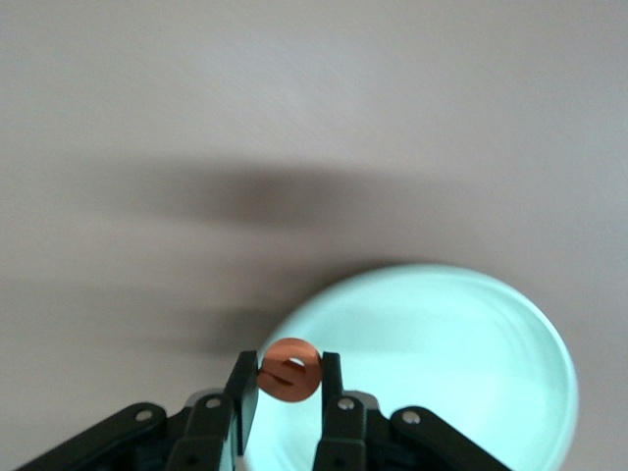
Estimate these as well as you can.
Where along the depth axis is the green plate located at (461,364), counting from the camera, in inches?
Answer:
9.4 in
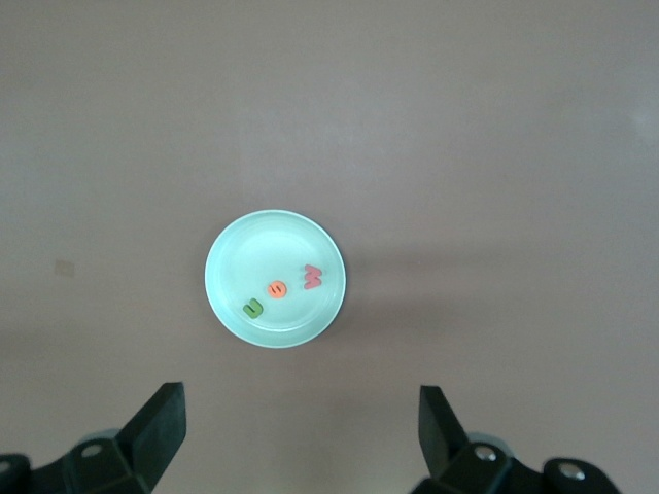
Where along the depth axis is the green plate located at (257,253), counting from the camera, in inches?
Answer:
22.6 in
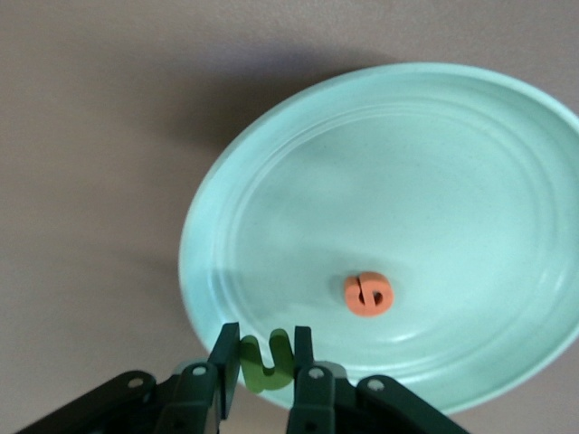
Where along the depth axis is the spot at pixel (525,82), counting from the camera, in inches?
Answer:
5.7 in
